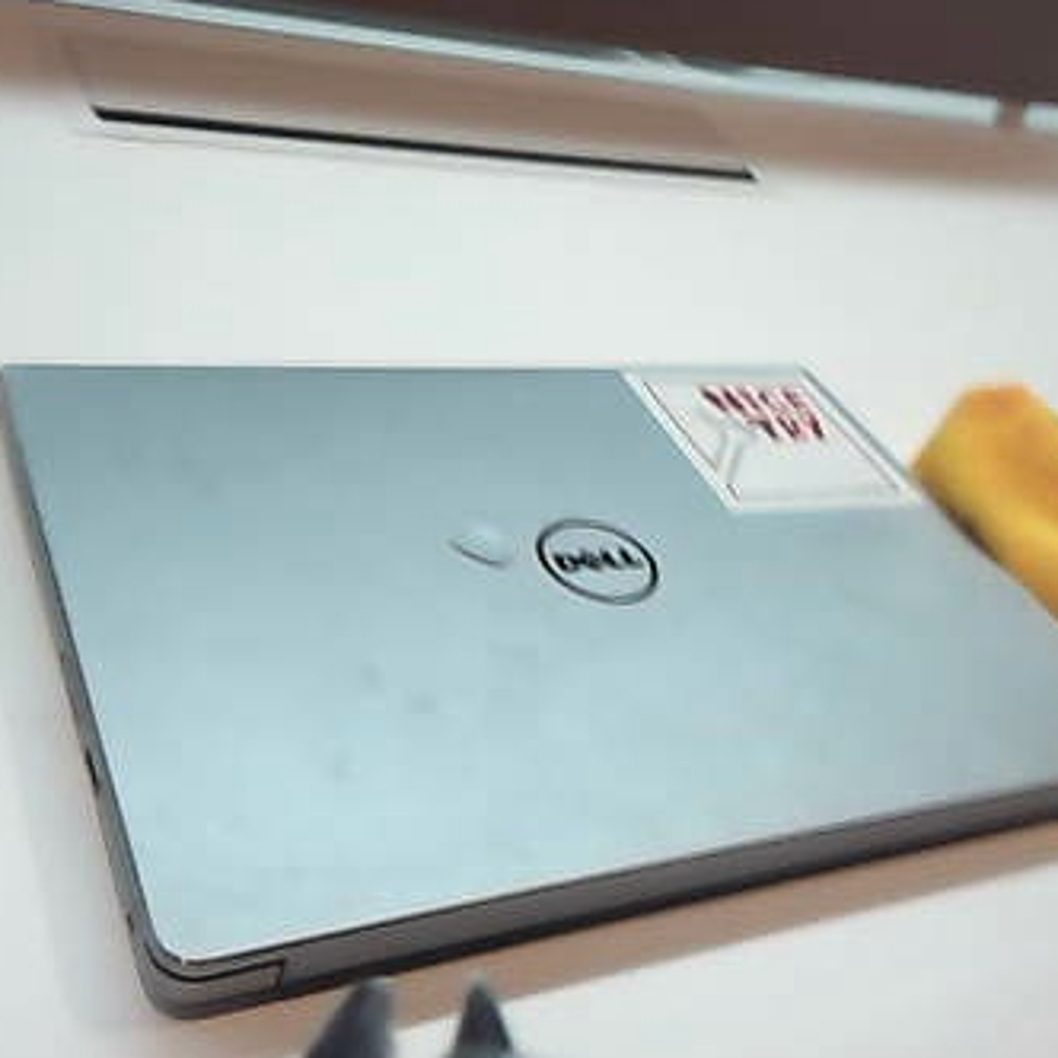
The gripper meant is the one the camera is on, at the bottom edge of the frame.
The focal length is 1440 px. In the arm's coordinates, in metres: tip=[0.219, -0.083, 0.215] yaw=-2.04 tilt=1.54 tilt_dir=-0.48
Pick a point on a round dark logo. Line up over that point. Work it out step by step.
Round dark logo: at (597, 559)
Spot straight below the gripper: below the image
Gap right in the image ≈ 0.059 m
Gap up in the image ≈ 0.315 m
Image right, in the arm's axes = (cos(yaw), sin(yaw)) = (cos(-2.04), sin(-2.04)) = (-0.452, -0.892)
Image up, in the arm's axes = (-sin(yaw), cos(yaw)) = (0.892, -0.452)
Move = gap right × image right + gap up × image up = 0.059 × (-0.452, -0.892) + 0.315 × (0.892, -0.452) = (0.254, -0.195) m
Goal = tip + move = (0.219, -0.083) + (0.254, -0.195) = (0.473, -0.278) m
Length of the move = √(0.254² + (-0.195)²) = 0.320 m
Lined up to begin with (within 0.02 m)? 0.320 ≥ 0.02, so no
